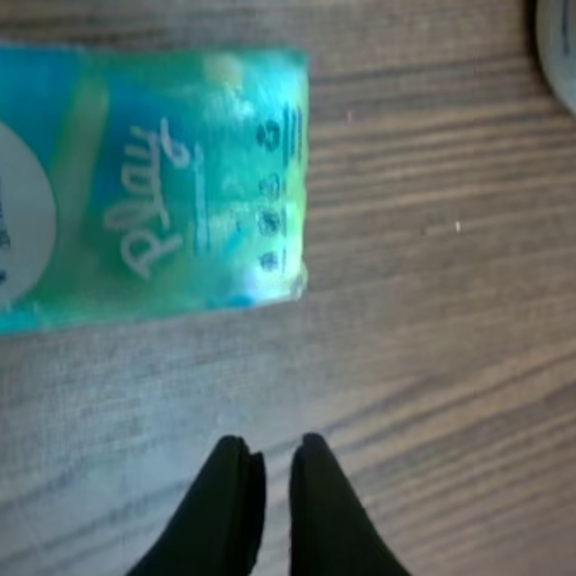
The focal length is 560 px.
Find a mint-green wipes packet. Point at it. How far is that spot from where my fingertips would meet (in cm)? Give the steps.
Where the fingertips would meet: at (251, 466), depth ~ 9.5 cm
Mint-green wipes packet: at (103, 167), depth ~ 10.0 cm
Forward = object depth - fingertip depth = 10.0 - 9.5 = 0.5 cm
Right of the fingertips ~ -2.7 cm
Down from the fingertips ~ -5.2 cm
Straight-line distance = sqrt(forward**2 + right**2 + down**2) = sqrt(0.5**2 + (-2.7)**2 + (-5.2)**2) = 5.9 cm
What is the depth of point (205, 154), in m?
0.103
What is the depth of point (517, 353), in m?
0.176
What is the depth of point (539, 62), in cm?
14.4
